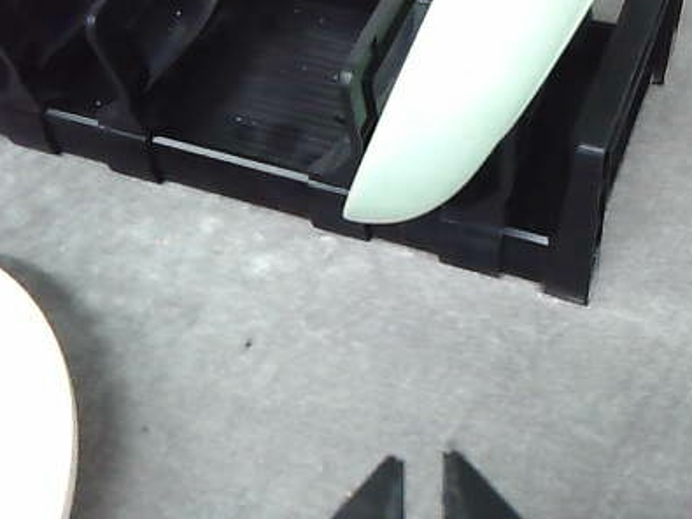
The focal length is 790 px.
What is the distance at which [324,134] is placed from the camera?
32.2 cm

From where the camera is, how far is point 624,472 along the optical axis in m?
0.233

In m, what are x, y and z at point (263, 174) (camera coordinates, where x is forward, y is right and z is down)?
(0.299, -0.030, -0.031)

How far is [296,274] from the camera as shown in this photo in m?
0.295

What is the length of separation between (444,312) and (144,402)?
0.353 feet

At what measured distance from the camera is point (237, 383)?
0.903 feet

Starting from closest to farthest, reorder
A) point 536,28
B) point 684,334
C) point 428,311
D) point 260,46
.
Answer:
point 536,28
point 684,334
point 428,311
point 260,46

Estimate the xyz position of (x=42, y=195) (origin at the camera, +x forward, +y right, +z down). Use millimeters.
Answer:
(340, -123, -26)

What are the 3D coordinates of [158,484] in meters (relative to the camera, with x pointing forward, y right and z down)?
(0.261, -0.060, 0.073)

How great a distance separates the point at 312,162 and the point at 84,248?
0.311ft

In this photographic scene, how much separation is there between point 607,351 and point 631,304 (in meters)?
0.020

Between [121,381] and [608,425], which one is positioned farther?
[121,381]

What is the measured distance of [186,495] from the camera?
0.845 feet

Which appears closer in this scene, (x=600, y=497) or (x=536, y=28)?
(x=536, y=28)

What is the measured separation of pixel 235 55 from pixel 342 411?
17.2cm

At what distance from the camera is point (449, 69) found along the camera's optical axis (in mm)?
160

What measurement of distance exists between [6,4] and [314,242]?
0.138 meters

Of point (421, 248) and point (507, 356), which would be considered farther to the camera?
point (421, 248)

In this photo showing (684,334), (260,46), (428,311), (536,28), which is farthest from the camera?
(260,46)

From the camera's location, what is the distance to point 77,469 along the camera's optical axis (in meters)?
0.270

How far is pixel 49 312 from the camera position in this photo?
307 mm

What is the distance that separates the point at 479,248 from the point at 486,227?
1.0cm

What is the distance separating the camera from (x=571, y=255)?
249mm
